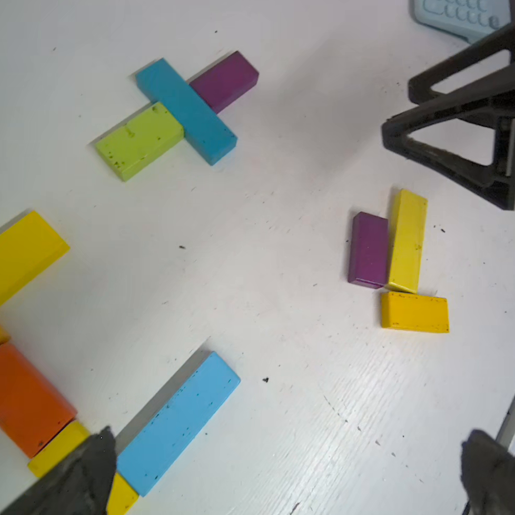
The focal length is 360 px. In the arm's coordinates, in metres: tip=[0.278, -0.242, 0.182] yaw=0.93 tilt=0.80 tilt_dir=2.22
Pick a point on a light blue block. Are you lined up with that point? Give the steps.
Light blue block: pixel (177, 419)
Where the gripper would land if lowered straight down: (225, 398)
Gap right in the picture ≈ -0.030 m
Gap up in the picture ≈ -0.011 m
Picture right, in the arm's axes = (cos(yaw), sin(yaw)) = (cos(0.93), sin(0.93)) = (0.598, 0.802)
Picture up, in the arm's axes = (-sin(yaw), cos(yaw)) = (-0.802, 0.598)
Move = gap right × picture right + gap up × picture up = -0.030 × (0.598, 0.802) + (-0.011) × (-0.802, 0.598) = (-0.009, -0.031) m
New position = tip + move = (0.278, -0.242) + (-0.009, -0.031) = (0.269, -0.273) m
Distance to move = √((-0.009)² + (-0.031)²) = 0.032 m
Lined up (within 0.02 m)? 0.032 ≥ 0.02, so no
